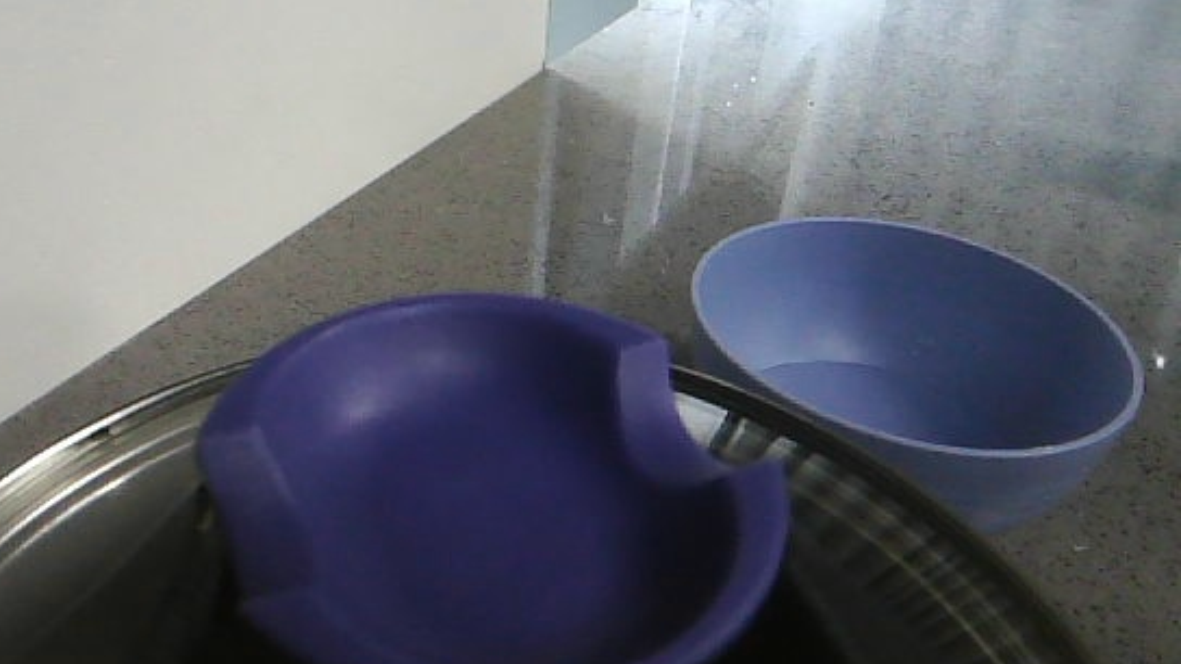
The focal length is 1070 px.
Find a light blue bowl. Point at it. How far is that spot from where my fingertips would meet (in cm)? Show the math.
Where the fingertips would meet: pixel (483, 569), depth ≈ 11.6 cm
Light blue bowl: pixel (923, 341), depth ≈ 43.6 cm
Forward = object depth - fingertip depth = 43.6 - 11.6 = 32.0 cm
Right of the fingertips ≈ 17.7 cm
Down from the fingertips ≈ -0.2 cm
Total distance = sqrt(forward^2 + right^2 + down^2) = sqrt(32.0^2 + 17.7^2 + (-0.2)^2) = 36.6 cm
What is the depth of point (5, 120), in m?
0.362
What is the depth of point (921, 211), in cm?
60.0
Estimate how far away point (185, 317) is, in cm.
46.1
